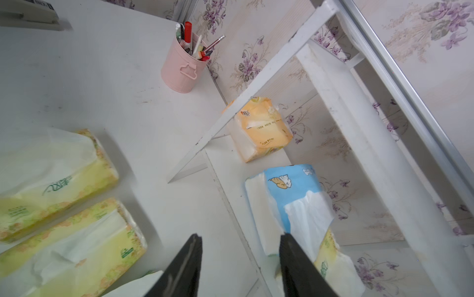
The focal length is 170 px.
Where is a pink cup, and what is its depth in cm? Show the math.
Pixel: (181, 69)
Edges: (166, 59), (199, 76)
Size in the image = √((199 − 166)² + (76 − 59)²) = 37 px
Physical size ≈ 9.0 cm
Depth = focal length × physical size / size in the image = 170 × 9.0 / 37 = 41.4 cm
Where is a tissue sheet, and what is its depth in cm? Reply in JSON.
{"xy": [73, 260], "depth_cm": 19.7}
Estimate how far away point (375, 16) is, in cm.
33.5
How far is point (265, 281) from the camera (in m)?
0.22
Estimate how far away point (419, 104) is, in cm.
29.7
